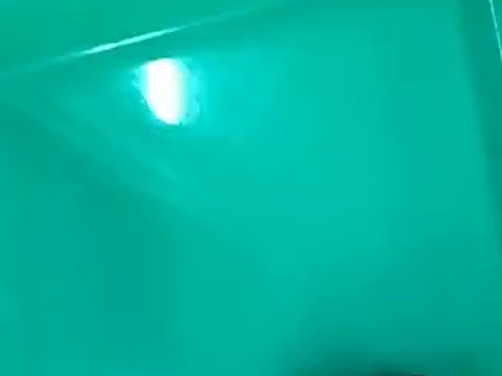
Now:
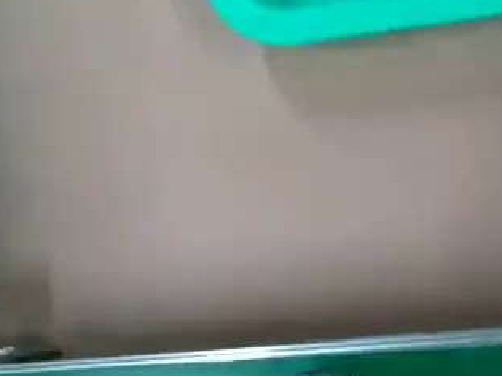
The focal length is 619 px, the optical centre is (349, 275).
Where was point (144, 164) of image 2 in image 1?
out of view
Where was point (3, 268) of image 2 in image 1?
out of view
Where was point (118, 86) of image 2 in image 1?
out of view
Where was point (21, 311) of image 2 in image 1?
out of view
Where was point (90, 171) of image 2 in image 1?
out of view
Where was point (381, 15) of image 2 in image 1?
out of view
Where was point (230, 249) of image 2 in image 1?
out of view
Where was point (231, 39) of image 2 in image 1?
out of view
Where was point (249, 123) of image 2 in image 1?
out of view
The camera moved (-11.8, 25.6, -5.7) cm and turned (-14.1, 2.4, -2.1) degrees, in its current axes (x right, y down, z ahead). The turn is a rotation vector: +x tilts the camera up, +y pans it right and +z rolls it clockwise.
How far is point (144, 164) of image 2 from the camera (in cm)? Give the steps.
Match in image 1: out of view, so can't triangulate
Depth ≈ 28.6 cm
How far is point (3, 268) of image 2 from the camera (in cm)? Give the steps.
Match in image 1: out of view, so can't triangulate
Depth ≈ 30.0 cm
